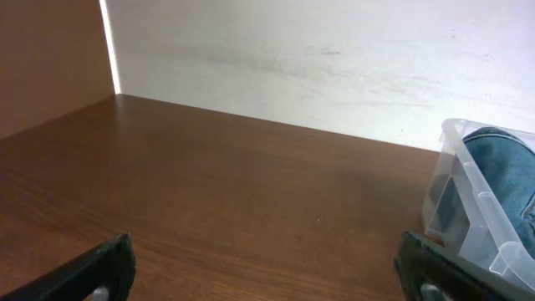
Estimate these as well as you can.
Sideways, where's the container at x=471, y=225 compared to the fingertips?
18.1 centimeters right.
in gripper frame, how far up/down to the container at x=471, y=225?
Go 9.2 centimeters down.
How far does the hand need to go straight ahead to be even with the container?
Something like 11.5 centimeters.
